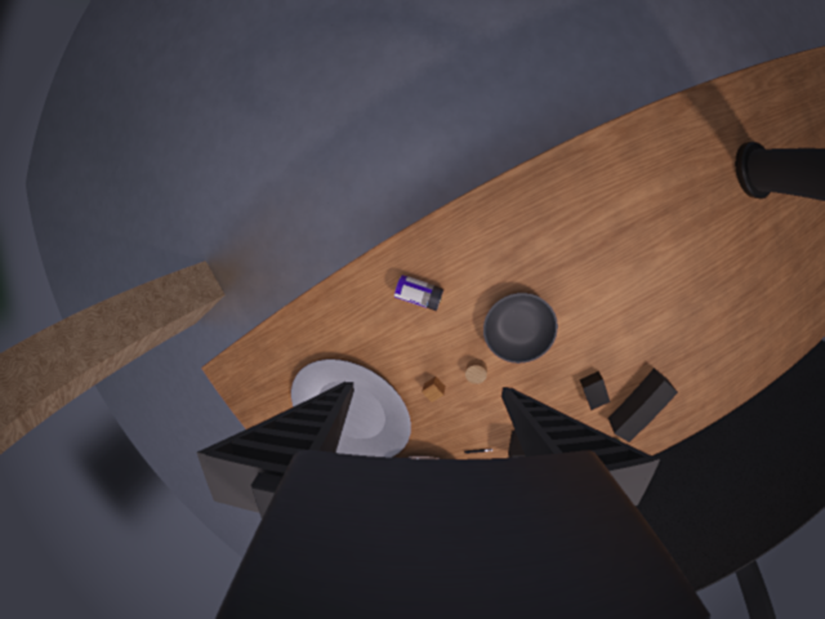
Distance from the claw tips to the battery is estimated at 12 inches.
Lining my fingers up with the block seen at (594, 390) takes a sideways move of 11 inches right.
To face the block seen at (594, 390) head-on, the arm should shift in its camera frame down.
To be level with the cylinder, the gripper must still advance 12 inches.
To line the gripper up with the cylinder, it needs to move 3 inches right.
